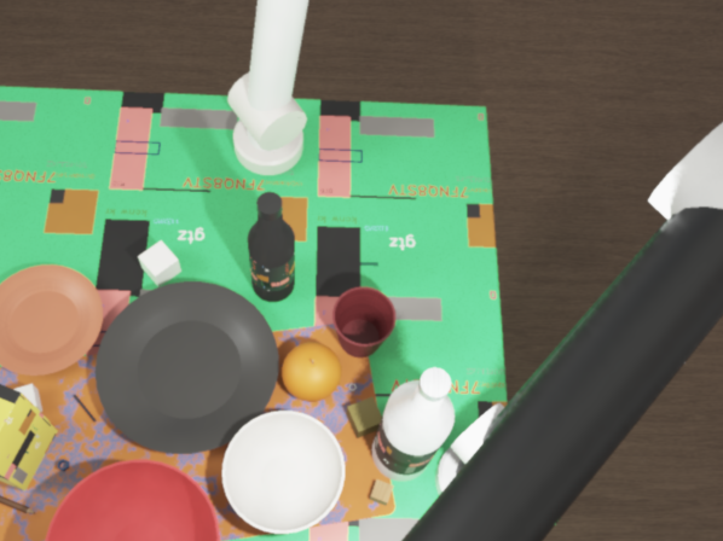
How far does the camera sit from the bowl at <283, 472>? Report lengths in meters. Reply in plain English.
Depth: 1.109 m.
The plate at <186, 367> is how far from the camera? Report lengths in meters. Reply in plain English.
Estimated at 1.157 m.
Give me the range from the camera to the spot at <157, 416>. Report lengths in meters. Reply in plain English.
Approximately 1.125 m.
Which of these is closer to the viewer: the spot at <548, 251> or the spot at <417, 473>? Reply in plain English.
I'd say the spot at <417, 473>.
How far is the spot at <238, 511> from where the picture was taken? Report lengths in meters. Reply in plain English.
1.037 m, roughly.
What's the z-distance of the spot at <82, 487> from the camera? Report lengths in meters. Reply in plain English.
It's roughly 1.019 m from the lens.
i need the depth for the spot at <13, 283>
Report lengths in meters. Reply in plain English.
I'd say 1.178 m.
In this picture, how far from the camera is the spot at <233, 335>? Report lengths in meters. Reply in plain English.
Looks like 1.178 m.
